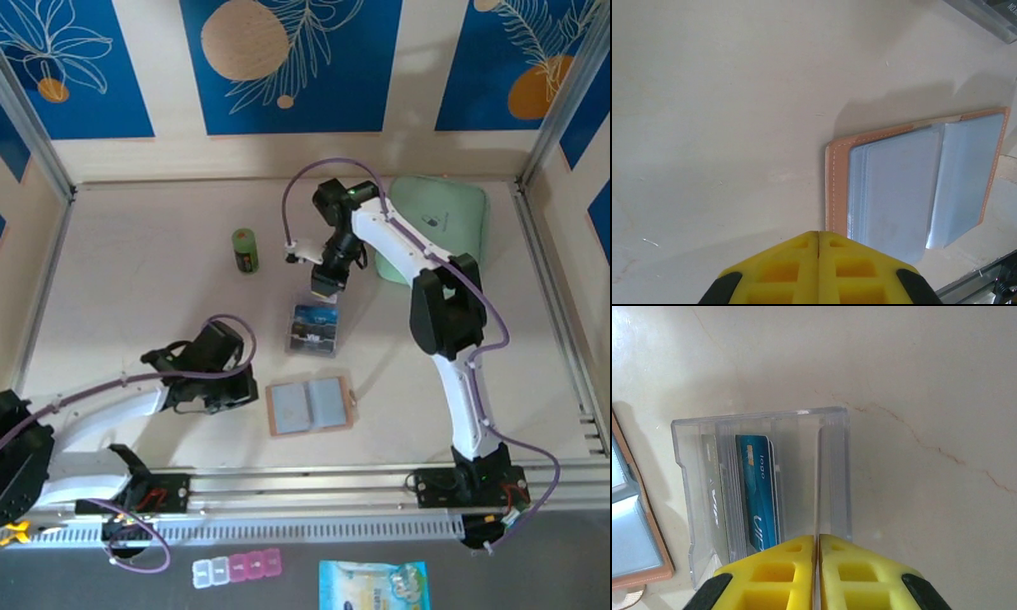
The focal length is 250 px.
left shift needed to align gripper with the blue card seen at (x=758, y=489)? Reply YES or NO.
YES.
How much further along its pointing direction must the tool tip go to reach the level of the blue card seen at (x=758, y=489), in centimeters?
3 cm.
